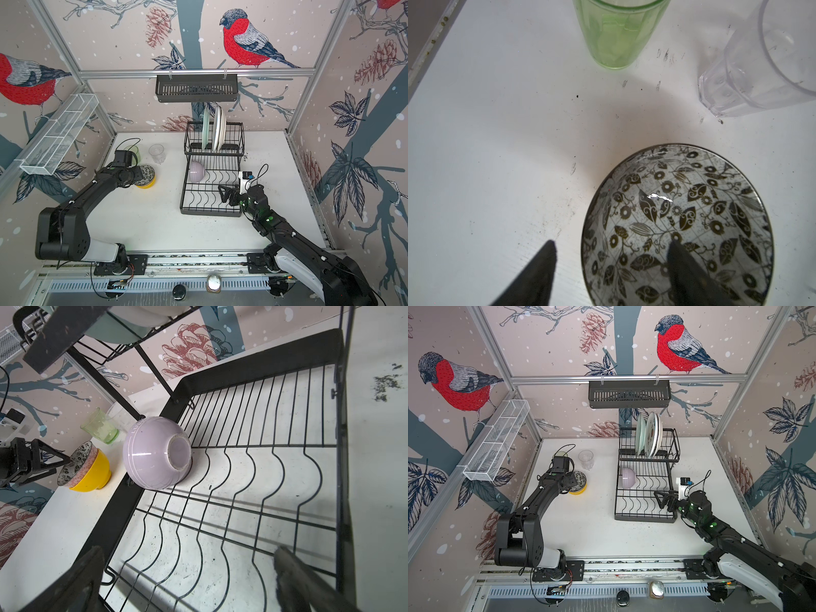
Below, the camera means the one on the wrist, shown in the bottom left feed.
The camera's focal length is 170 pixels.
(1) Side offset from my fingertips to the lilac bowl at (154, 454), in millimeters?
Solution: The left/right gap between the gripper fingers and the lilac bowl at (154, 454) measures 45 mm to the left.
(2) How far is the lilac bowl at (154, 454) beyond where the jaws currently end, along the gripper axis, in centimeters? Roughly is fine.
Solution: The forward offset of the lilac bowl at (154, 454) from the gripper's fingertips along the gripper's pointing direction is 15 cm.
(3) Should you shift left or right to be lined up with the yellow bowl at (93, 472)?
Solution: For alignment with the yellow bowl at (93, 472), the direction of travel is left.
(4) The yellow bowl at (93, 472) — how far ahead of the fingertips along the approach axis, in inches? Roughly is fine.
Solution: Measured along the approach axis, the fingertips are short of the yellow bowl at (93, 472) by 11 in.
